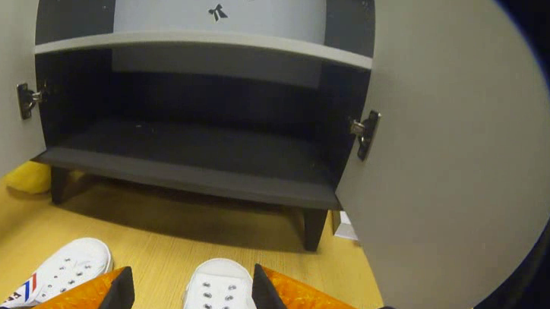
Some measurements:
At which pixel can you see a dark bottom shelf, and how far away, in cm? (194, 164), 34 cm
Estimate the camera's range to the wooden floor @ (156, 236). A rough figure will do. Approx. 33 cm
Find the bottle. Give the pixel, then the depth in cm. I can't spot any bottle.
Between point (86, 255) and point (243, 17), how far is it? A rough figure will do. Approx. 57 cm
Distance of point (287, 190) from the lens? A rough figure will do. Approx. 32 cm
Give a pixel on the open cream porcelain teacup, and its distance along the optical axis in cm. I can't tell, because I don't see any open cream porcelain teacup.
